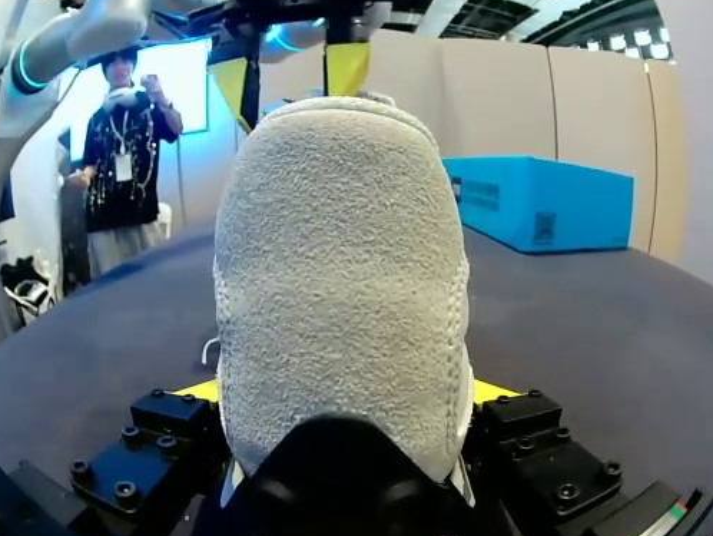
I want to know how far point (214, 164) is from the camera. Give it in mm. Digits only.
1655
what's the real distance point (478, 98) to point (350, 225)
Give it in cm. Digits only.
212.8
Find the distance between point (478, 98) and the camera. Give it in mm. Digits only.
1671
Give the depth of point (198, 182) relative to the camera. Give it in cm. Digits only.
161.7
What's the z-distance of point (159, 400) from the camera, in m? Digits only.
0.068
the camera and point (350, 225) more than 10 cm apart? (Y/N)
N
